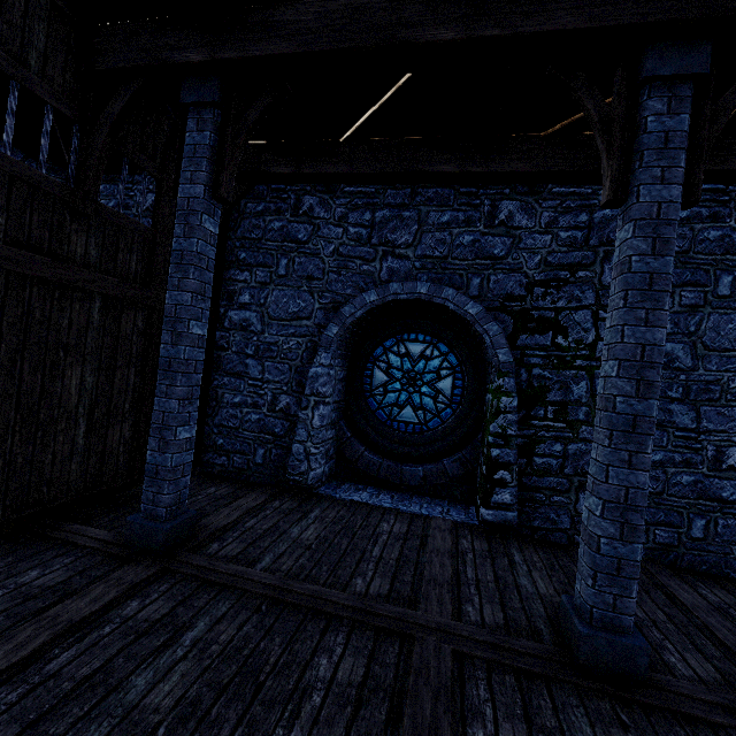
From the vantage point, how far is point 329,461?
714 cm

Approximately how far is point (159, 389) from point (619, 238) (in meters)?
4.99

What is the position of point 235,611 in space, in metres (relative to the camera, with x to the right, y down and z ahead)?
(-1.22, 2.24, 3.39)

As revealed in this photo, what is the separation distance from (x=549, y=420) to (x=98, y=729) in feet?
19.5

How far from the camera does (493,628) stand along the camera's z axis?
3.54 metres

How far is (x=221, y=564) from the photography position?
4.04 m

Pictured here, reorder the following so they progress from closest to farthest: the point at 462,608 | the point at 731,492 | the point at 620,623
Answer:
the point at 620,623
the point at 462,608
the point at 731,492

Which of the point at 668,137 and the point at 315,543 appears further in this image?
the point at 315,543

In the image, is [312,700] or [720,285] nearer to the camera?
[312,700]

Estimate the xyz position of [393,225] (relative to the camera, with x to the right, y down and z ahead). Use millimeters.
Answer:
(457, -2507, 6496)

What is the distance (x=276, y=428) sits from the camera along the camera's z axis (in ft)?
22.5

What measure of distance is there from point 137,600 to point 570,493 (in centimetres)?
578

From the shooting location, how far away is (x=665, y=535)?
5441 millimetres

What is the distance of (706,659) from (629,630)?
1164 mm

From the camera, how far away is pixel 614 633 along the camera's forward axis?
122 inches

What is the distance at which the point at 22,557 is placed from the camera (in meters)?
3.84

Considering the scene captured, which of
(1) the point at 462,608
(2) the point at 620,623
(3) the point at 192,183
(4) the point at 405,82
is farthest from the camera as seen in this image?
(4) the point at 405,82

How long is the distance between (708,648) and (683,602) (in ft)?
2.73

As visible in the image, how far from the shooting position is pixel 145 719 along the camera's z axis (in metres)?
2.32

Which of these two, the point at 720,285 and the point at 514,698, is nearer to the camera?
the point at 514,698

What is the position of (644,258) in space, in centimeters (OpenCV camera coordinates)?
(237, -94, 316)

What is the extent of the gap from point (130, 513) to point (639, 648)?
5.87 metres

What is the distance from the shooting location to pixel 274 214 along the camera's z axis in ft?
23.0
